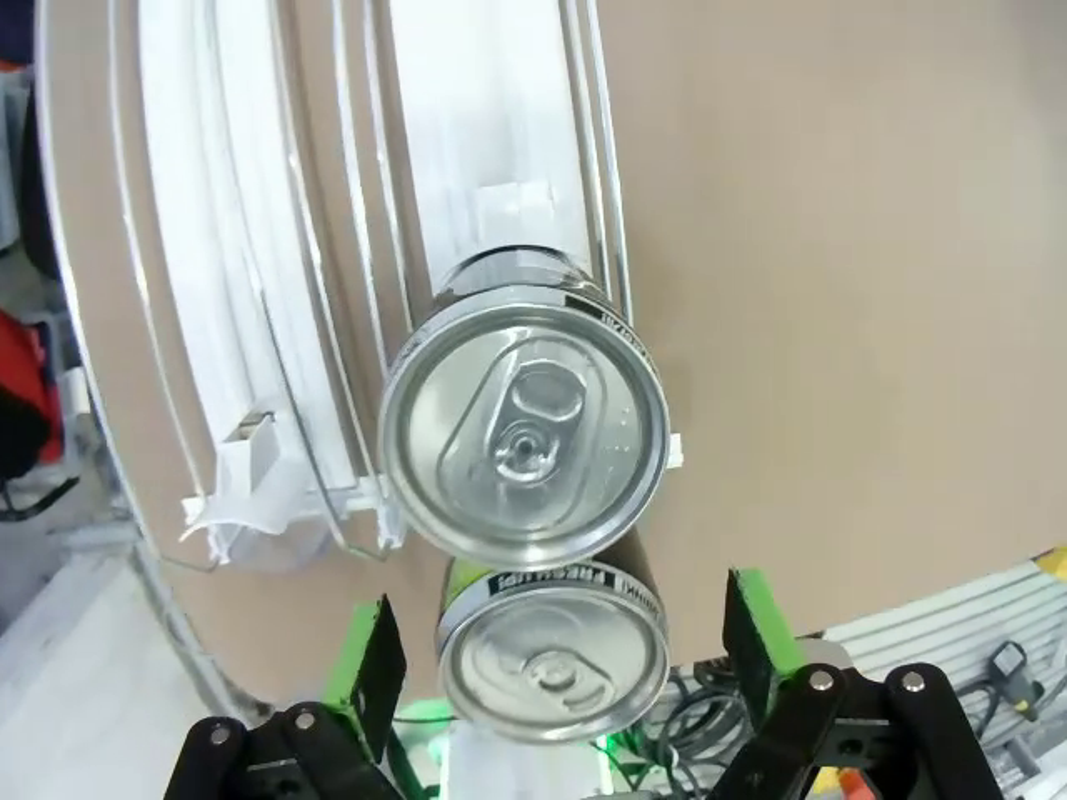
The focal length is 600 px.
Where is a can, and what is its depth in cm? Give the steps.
Position in the image: (524, 432)
Edge pixels: (410, 339), (648, 498)
Size in the image = √((648 - 410)² + (498 - 339)²) = 286 px
True size ≈ 5.5 cm
Distance = focal length · true size / size in the image = 600 · 5.5 / 286 = 11.5 cm
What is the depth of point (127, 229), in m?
0.219
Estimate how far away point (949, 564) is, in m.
0.320
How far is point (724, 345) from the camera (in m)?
0.258
